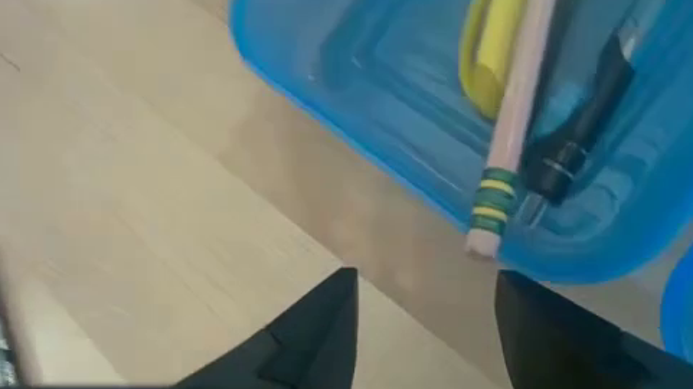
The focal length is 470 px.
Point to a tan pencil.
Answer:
[513,117]

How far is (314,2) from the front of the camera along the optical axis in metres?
0.181

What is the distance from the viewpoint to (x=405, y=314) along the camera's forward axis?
14.3 cm

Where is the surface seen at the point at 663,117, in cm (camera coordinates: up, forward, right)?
(2.2, 12.5, 9.1)

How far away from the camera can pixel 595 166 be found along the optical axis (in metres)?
0.131

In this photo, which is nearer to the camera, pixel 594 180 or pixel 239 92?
pixel 594 180

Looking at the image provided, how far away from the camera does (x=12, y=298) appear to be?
219 mm

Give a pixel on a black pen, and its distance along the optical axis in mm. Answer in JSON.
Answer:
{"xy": [584, 117], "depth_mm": 128}

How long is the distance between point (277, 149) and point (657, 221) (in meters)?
0.127

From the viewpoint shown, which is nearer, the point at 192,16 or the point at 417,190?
the point at 417,190

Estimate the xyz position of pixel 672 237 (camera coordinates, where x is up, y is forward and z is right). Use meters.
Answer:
(-0.012, 0.119, 0.089)

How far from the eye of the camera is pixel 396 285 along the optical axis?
0.479 feet

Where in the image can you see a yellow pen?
[496, 30]

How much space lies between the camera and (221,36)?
19.7cm

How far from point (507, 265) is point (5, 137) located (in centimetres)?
24.4

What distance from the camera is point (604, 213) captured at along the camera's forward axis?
0.418 ft

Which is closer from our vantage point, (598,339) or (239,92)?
(598,339)

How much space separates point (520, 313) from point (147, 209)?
159 mm

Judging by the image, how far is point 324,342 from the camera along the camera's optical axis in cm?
6.9

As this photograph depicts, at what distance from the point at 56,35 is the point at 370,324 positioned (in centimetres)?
21.0
